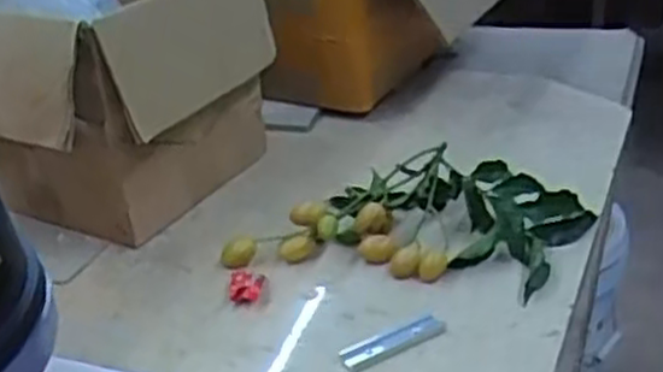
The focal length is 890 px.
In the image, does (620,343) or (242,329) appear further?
(620,343)

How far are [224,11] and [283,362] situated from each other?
32.3 centimetres

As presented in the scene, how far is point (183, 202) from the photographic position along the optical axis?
801 millimetres

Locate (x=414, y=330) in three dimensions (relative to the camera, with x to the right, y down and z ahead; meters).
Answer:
(0.058, 0.101, 0.626)

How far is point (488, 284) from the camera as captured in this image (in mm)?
682

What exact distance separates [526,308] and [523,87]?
37.6 centimetres

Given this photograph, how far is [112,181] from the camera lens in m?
0.738

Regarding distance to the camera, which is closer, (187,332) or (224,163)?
(187,332)

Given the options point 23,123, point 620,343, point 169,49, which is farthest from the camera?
point 620,343

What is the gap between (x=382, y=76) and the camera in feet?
3.691

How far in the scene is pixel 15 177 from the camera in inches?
30.55

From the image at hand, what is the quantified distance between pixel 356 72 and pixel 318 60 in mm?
59

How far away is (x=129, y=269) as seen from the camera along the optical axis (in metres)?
0.728

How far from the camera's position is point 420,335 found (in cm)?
62.3

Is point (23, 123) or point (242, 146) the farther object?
point (242, 146)

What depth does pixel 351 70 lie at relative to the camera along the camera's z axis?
99.3cm

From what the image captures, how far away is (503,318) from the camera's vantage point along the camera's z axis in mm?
642

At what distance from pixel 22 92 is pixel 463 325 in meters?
0.381

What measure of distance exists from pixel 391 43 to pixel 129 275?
18.74 inches

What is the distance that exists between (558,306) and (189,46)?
389mm

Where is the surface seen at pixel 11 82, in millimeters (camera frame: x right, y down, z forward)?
(-252, -82, 692)

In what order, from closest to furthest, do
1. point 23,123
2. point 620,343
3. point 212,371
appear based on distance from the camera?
point 212,371 → point 23,123 → point 620,343

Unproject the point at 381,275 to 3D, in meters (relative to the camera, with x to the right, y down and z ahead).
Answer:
(0.039, 0.069, 0.695)
